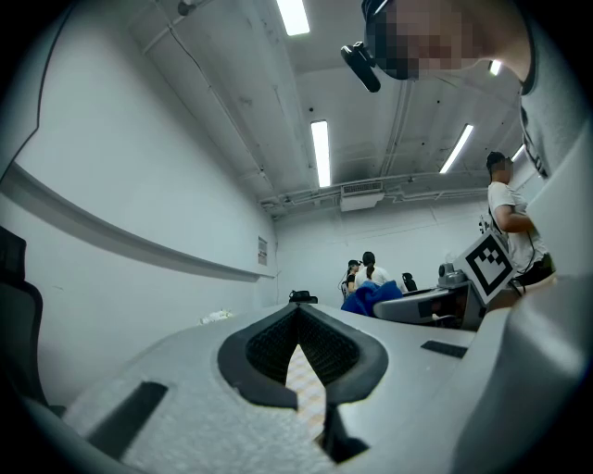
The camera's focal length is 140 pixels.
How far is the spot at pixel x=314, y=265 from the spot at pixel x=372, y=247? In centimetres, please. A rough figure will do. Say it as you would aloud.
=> One hundred thirty-nine centimetres
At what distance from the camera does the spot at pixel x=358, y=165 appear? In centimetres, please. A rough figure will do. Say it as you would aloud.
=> Two hundred sixty-three centimetres
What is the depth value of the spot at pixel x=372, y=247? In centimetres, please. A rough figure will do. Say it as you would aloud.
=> Two hundred ninety-seven centimetres
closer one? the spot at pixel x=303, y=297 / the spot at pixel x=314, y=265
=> The spot at pixel x=303, y=297
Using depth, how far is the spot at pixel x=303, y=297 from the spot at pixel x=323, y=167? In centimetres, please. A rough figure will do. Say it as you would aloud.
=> Two hundred eleven centimetres
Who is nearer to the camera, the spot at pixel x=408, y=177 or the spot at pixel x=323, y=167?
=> The spot at pixel x=323, y=167
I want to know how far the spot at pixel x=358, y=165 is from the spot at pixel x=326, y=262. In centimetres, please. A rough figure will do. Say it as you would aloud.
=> Two hundred twenty-four centimetres
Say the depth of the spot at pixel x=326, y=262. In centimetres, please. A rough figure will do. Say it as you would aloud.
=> Three hundred eight centimetres
